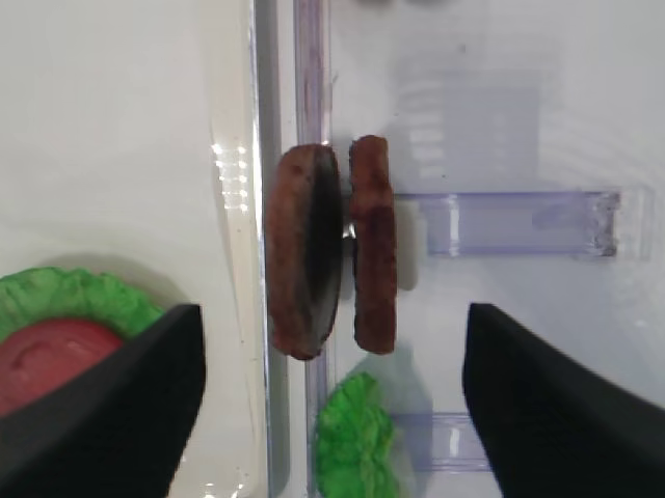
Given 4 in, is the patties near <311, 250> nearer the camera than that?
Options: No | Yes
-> No
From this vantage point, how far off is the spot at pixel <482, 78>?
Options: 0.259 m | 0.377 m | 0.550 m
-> 0.259 m
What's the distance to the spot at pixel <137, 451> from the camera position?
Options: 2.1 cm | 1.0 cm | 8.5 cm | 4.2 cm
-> 8.5 cm
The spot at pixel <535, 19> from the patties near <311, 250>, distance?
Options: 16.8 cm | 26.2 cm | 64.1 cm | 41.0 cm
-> 16.8 cm
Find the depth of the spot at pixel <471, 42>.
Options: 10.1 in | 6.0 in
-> 10.1 in
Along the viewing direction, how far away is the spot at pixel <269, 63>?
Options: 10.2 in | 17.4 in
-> 10.2 in
